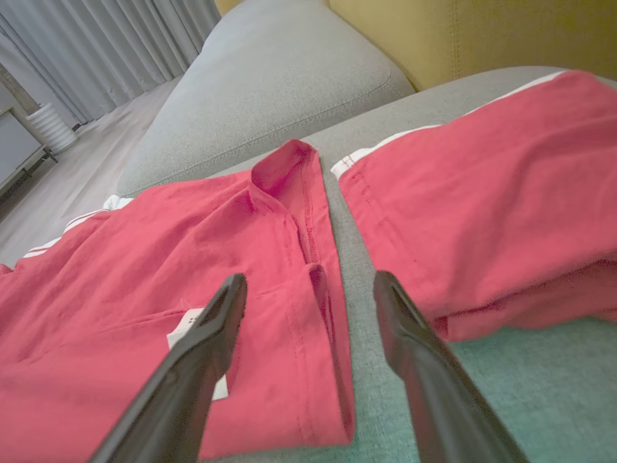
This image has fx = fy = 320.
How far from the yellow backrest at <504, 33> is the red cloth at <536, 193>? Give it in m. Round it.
around 0.38 metres

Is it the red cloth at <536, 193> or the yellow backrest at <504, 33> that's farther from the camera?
the yellow backrest

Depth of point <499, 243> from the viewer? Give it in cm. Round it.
around 12 centimetres

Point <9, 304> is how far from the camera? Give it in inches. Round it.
around 10 inches

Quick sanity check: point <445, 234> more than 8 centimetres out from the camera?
yes

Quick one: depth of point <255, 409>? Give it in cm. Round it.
around 13 centimetres

